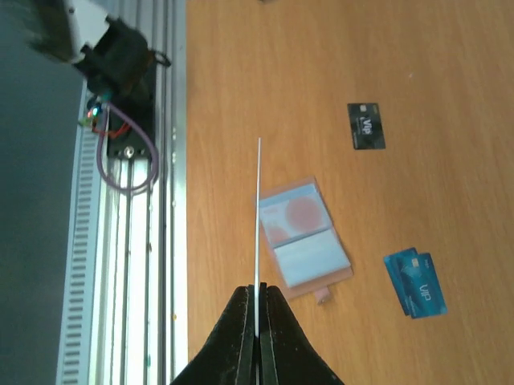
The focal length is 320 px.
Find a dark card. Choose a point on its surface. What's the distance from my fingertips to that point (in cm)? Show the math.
Where the fingertips would meet: at (256, 302), depth ≈ 9.5 cm
Dark card: at (366, 126), depth ≈ 51.8 cm
Forward = object depth - fingertip depth = 51.8 - 9.5 = 42.3 cm
Right of the fingertips ≈ 18.3 cm
Down from the fingertips ≈ -13.9 cm
Total distance = √(forward² + right² + down²) = √(42.3² + 18.3² + (-13.9)²) = 48.1 cm
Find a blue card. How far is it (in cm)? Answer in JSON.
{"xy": [416, 282], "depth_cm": 45.1}
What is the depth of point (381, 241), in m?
0.467
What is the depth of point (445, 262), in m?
0.461
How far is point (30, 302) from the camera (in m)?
0.425
